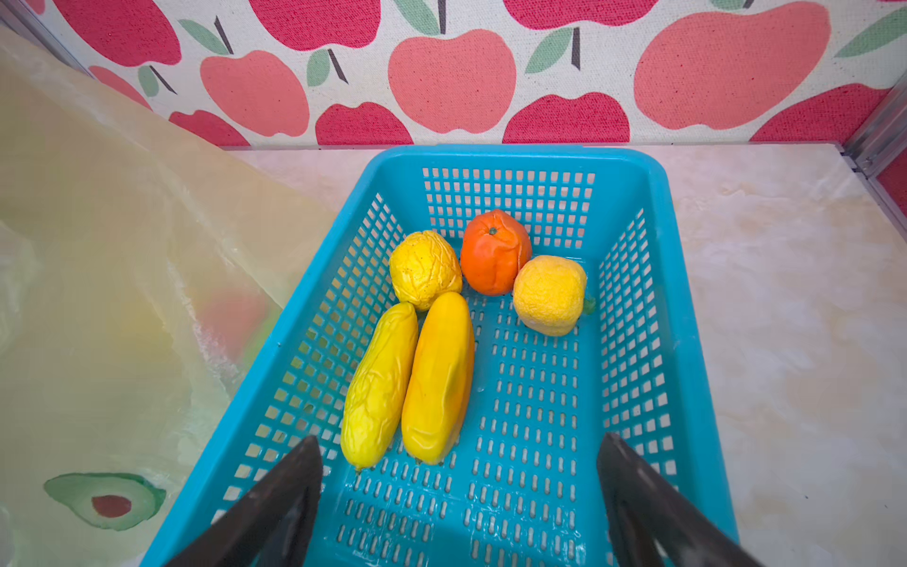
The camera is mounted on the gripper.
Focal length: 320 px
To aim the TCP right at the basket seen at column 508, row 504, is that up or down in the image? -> Down.
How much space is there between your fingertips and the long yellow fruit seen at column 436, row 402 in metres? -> Around 0.142 metres.
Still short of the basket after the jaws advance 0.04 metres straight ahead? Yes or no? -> Yes.
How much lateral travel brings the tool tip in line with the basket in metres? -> Right: 0.037 metres.
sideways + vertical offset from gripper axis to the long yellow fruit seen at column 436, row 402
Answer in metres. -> Left: 0.014 metres, then down: 0.097 metres.
